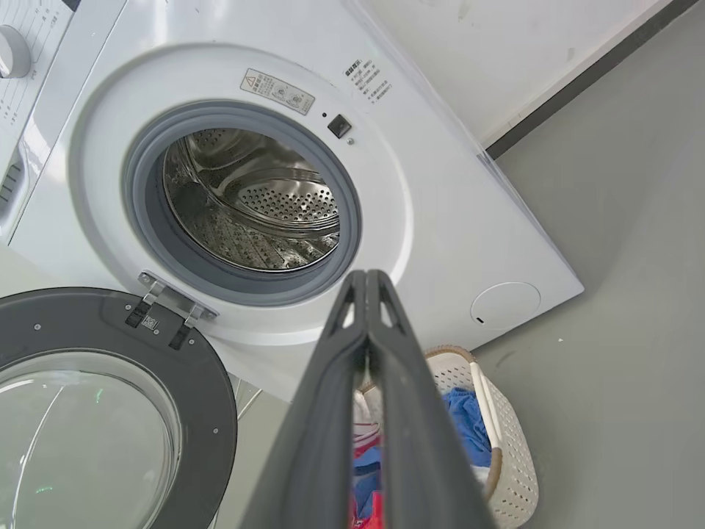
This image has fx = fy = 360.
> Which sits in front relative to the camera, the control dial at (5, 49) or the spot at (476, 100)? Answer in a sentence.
Looking at the control dial at (5, 49) and the spot at (476, 100), the camera sits closer to the control dial at (5, 49).
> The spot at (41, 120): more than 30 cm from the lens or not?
Yes
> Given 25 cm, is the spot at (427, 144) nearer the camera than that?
No
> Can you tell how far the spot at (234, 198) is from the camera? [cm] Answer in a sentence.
The depth of the spot at (234, 198) is 92.2 cm.
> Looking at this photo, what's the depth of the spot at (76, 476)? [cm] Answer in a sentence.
Relative to the camera, the spot at (76, 476) sits at a depth of 48.8 cm.
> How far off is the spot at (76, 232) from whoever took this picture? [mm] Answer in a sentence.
The spot at (76, 232) appears at a camera distance of 542 mm.
